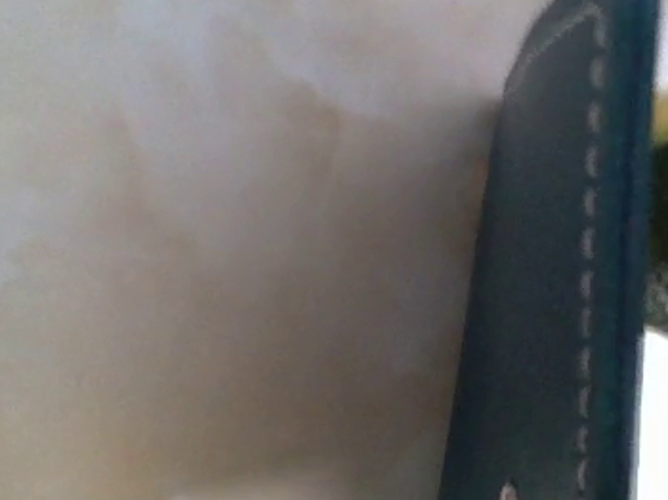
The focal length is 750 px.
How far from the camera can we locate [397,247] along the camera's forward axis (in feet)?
0.400

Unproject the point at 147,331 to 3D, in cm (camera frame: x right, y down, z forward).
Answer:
(-2.5, 1.1, 10.2)

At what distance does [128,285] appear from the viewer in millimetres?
100

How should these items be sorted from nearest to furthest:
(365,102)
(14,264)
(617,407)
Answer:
(617,407), (14,264), (365,102)

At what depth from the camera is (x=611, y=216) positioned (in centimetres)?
5.7

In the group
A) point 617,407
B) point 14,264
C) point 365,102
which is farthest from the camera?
point 365,102

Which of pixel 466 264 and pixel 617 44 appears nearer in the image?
pixel 617 44

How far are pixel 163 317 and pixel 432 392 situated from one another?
5.1cm

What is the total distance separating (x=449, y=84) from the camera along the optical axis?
12.3 cm

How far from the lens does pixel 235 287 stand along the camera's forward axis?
0.108 m

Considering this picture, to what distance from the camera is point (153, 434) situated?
105 millimetres

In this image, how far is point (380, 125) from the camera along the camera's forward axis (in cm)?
11.7

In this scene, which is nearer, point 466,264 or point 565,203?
point 565,203

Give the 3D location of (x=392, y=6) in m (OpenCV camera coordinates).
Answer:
(0.009, -0.036, 0.115)

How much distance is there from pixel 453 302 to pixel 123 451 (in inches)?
2.33

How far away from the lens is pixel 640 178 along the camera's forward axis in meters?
0.056

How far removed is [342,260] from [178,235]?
2.6 cm

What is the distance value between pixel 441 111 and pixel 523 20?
0.024 m

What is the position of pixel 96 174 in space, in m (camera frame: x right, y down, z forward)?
(-0.029, -0.009, 0.096)

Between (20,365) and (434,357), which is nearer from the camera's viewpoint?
(20,365)

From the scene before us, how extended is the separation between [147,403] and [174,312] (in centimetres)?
1.3

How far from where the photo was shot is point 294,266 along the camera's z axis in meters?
0.113
